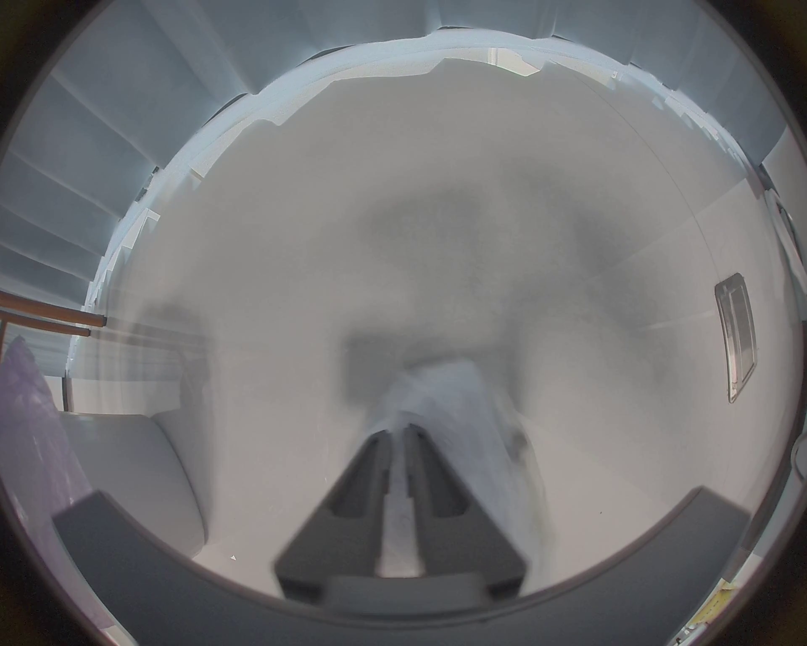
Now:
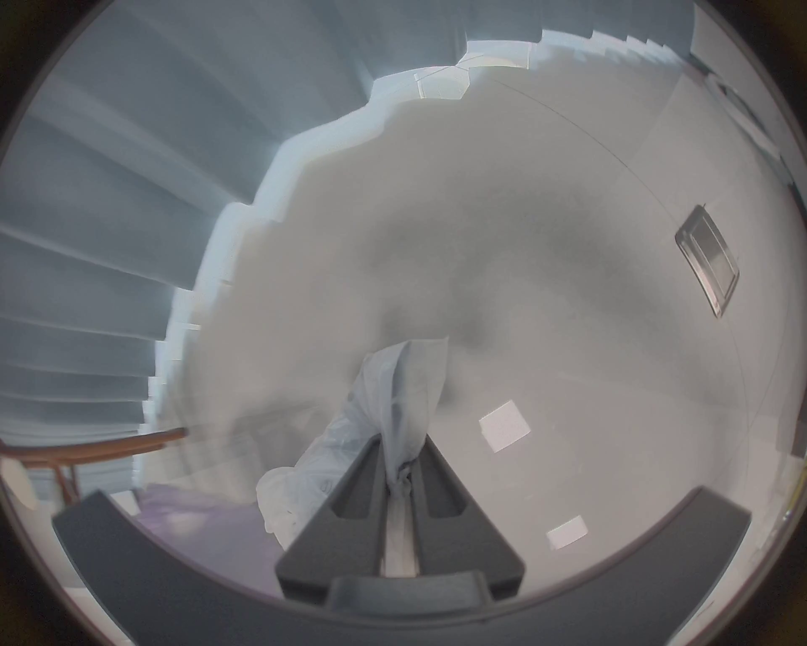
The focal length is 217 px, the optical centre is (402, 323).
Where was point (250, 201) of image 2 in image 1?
[255, 92]
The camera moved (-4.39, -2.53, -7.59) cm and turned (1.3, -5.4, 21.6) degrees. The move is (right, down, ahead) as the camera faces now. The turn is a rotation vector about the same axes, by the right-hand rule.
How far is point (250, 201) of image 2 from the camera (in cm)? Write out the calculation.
Match in image 1: (255, 92)
Lens distortion: too large to triangulate
Estimated depth ≈ 28.0 cm
